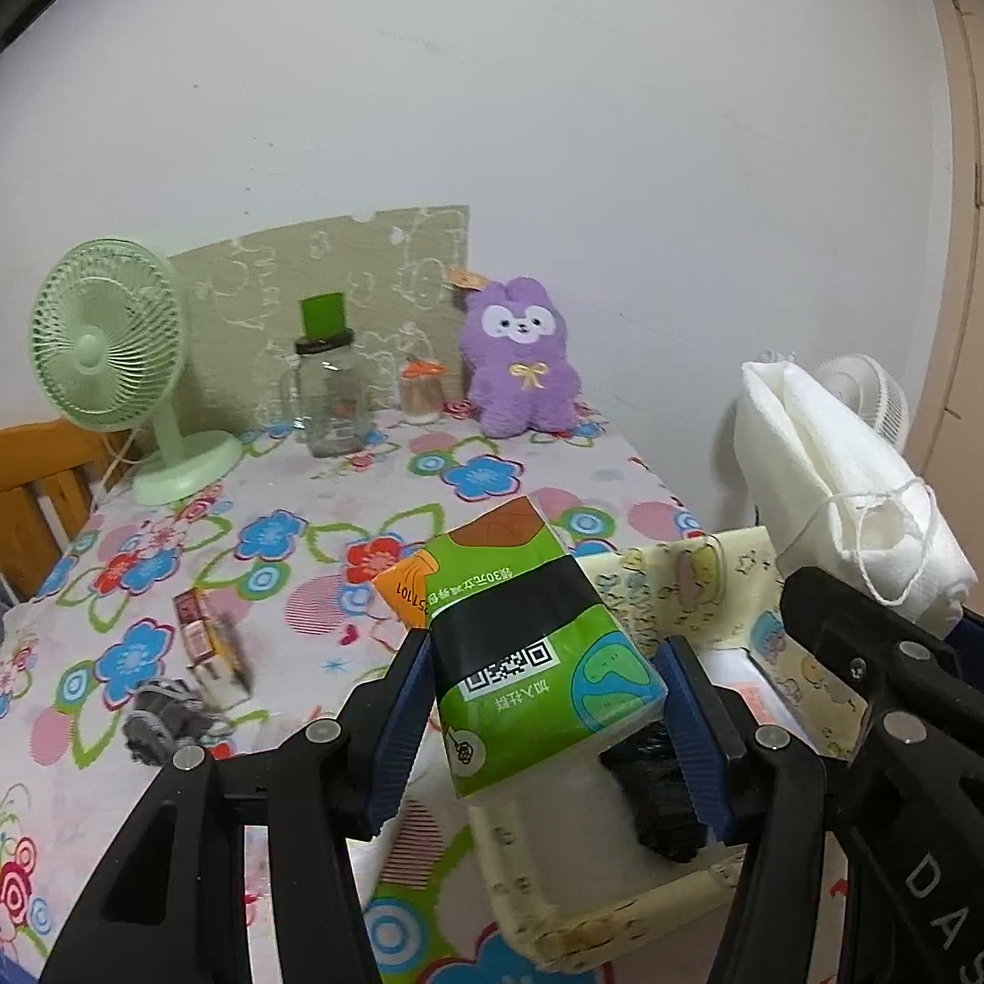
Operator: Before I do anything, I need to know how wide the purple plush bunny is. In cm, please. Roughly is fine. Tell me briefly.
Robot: Around 13 cm across.
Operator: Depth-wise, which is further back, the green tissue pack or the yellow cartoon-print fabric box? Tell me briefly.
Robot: The yellow cartoon-print fabric box is farther.
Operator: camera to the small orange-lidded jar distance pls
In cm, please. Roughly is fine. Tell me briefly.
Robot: I'd estimate 56 cm.
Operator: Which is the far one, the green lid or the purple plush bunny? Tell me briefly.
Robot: The purple plush bunny is the more distant one.
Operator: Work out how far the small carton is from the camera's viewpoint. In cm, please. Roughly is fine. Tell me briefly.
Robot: Estimated at 23 cm.
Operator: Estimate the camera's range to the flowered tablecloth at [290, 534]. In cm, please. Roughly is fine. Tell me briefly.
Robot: Depth: 39 cm.
